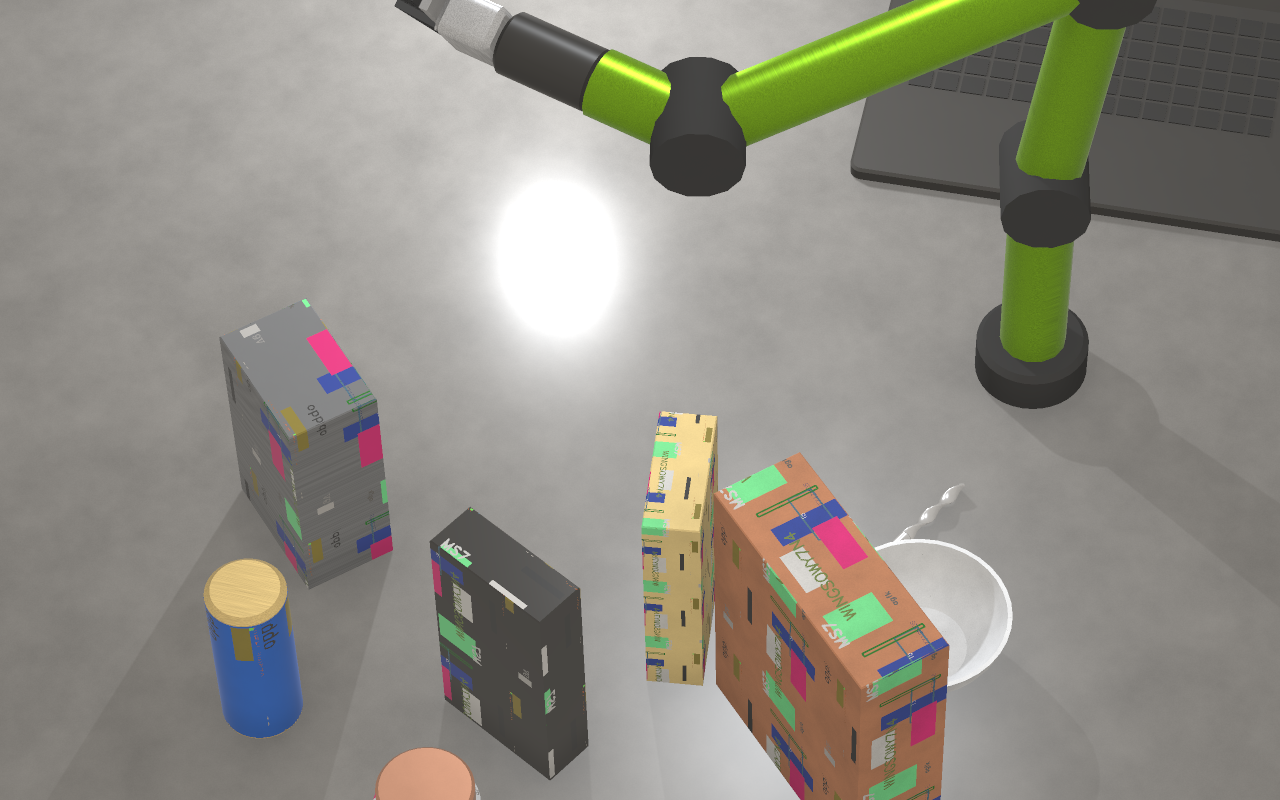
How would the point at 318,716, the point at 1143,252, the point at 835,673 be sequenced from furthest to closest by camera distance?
the point at 1143,252 > the point at 318,716 > the point at 835,673

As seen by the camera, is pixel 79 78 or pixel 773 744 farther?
pixel 79 78

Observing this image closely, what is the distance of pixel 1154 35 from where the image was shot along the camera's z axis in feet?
10.734

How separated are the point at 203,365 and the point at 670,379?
0.326 m

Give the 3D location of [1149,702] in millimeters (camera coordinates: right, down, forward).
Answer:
(333, 198, 2920)

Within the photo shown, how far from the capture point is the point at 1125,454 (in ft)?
9.998

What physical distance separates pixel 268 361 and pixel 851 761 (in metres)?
0.471

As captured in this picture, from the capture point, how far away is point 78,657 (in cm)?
296.0

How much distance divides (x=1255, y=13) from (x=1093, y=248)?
0.251 metres

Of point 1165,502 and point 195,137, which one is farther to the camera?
point 195,137

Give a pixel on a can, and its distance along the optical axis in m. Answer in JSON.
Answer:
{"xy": [253, 648], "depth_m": 2.833}

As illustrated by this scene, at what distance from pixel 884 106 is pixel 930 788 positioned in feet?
2.037

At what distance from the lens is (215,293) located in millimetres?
3153

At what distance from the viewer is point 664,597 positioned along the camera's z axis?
9.390 feet

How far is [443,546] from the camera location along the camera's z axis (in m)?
2.792

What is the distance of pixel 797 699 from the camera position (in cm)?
279.6

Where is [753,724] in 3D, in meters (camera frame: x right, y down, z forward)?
(0.074, 0.211, 2.900)

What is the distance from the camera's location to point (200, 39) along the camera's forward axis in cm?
330.5
